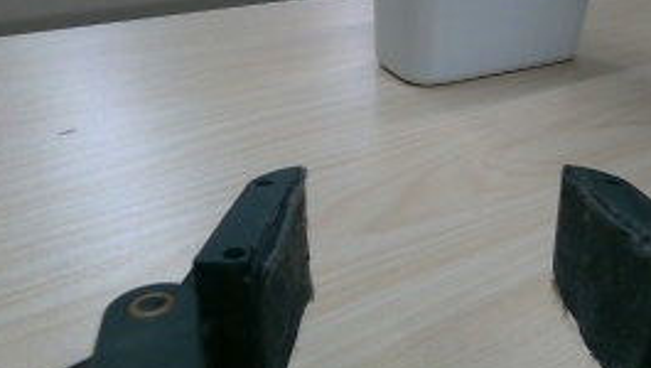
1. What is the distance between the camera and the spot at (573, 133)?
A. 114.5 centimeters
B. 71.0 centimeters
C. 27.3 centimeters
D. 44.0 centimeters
C
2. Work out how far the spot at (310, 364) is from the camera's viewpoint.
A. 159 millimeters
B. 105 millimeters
A
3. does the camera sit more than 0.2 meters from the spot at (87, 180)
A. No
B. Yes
B
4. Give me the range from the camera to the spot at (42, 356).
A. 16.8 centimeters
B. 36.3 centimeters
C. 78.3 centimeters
A
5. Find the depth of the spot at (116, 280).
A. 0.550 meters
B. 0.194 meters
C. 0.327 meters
B
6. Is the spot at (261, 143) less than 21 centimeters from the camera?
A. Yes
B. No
B
